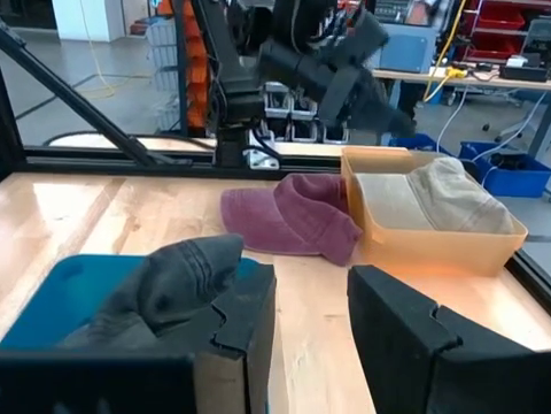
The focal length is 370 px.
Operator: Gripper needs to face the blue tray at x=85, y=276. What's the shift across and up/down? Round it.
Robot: 19cm to the left, 12cm down
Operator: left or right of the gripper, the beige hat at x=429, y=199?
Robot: Right
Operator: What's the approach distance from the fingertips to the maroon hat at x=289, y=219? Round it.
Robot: 35cm
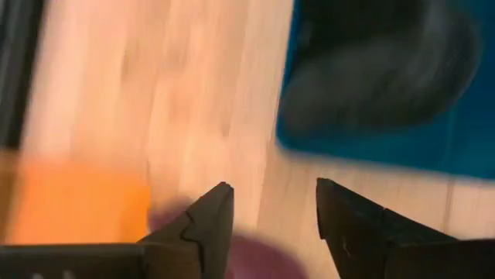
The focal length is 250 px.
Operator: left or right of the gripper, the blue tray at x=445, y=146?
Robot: Right
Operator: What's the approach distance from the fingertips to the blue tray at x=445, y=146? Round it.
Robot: 14cm
